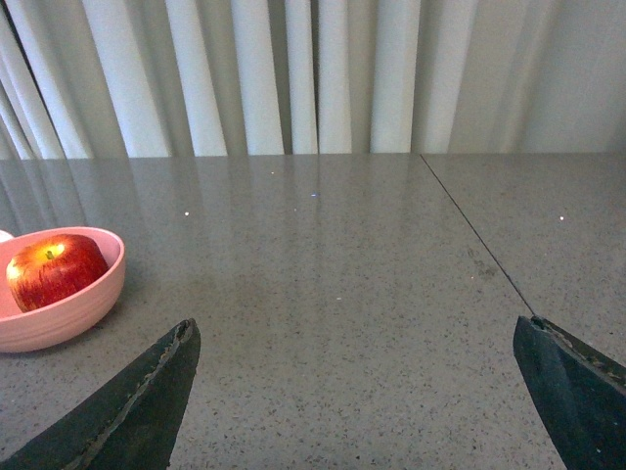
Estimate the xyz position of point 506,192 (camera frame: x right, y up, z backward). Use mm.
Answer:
(278, 68, -560)

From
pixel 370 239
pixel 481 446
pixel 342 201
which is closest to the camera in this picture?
pixel 481 446

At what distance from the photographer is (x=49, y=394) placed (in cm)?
26.8

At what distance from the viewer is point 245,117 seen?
2.298ft

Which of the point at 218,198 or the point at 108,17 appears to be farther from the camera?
the point at 108,17

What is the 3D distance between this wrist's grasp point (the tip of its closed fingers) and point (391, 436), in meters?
0.173

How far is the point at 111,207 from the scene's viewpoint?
0.541m

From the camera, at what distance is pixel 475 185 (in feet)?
1.912

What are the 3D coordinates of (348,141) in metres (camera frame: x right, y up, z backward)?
(0.065, 0.180, -0.714)

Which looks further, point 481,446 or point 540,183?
point 540,183

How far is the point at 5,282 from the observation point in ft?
1.120

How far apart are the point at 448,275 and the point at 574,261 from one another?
0.141 m

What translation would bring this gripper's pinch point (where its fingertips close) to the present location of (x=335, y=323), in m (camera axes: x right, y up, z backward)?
(0.011, -0.047, -0.225)

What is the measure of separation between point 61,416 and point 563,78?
835mm

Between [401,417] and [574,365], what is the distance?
191 millimetres

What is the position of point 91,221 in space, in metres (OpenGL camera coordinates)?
(-0.289, 0.023, -0.504)

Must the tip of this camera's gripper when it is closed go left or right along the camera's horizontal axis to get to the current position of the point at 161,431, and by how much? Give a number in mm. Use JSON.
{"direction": "left", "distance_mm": 39}

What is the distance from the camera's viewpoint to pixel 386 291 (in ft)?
1.192

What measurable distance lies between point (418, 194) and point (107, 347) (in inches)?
16.87

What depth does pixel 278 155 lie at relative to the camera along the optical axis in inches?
27.69

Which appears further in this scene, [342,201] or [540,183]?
[540,183]

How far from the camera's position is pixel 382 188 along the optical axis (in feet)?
1.892

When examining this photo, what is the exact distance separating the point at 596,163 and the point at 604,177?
0.073m

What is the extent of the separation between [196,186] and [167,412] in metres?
0.546

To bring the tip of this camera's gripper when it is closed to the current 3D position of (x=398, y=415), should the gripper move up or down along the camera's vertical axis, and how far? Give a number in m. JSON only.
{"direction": "down", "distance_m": 0.091}

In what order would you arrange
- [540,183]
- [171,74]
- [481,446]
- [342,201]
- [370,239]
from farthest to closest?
1. [171,74]
2. [540,183]
3. [342,201]
4. [370,239]
5. [481,446]

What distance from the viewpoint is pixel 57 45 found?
2.111 feet
